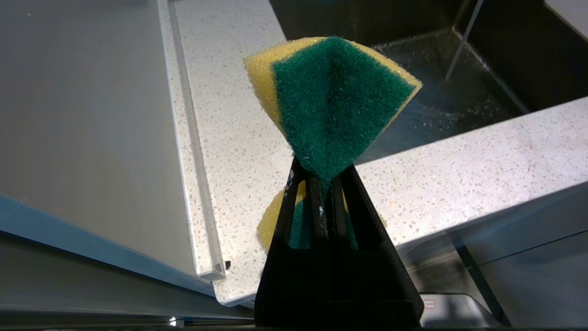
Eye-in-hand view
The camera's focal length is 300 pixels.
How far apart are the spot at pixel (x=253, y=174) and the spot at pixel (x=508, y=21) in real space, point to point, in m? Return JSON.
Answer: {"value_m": 0.609}
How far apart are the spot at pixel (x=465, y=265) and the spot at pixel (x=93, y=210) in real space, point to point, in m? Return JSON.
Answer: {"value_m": 1.204}
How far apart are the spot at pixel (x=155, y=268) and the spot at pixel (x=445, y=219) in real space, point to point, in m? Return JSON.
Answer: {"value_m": 0.273}
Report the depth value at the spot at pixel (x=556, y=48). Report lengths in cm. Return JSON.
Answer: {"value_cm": 51.5}
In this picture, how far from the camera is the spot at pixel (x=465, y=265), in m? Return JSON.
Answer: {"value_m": 1.061}
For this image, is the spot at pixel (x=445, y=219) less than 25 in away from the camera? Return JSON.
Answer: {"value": true}
